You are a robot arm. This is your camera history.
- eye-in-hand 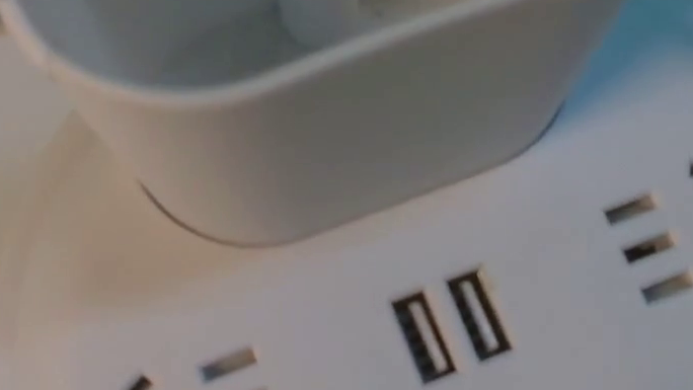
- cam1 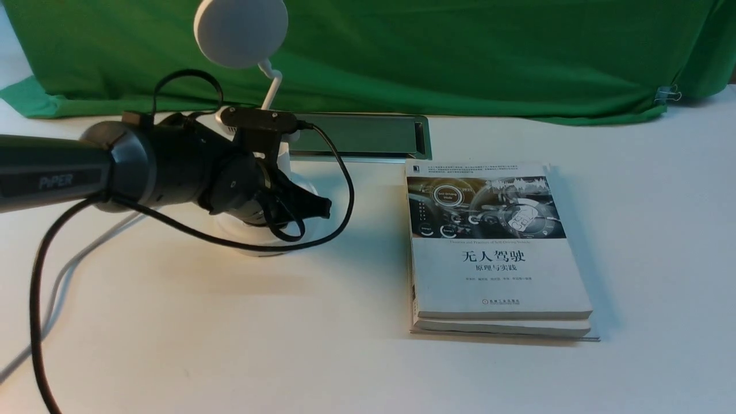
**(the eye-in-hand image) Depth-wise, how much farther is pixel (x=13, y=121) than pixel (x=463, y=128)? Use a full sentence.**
The range offset of pixel (x=13, y=121) beyond pixel (x=463, y=128) is 2.2in.

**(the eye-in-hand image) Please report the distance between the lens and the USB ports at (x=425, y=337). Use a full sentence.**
The camera depth at the USB ports at (x=425, y=337) is 5.4in.

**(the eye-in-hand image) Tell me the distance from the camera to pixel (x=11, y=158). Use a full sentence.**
The z-distance from the camera to pixel (x=11, y=158) is 7.1in.

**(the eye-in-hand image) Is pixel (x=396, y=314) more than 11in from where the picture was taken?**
No

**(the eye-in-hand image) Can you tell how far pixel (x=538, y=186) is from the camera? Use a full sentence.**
Pixel (x=538, y=186) appears at a camera distance of 5.7in.

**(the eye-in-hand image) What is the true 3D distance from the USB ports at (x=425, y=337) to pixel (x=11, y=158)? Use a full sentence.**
The Euclidean distance from the USB ports at (x=425, y=337) to pixel (x=11, y=158) measures 3.6in.

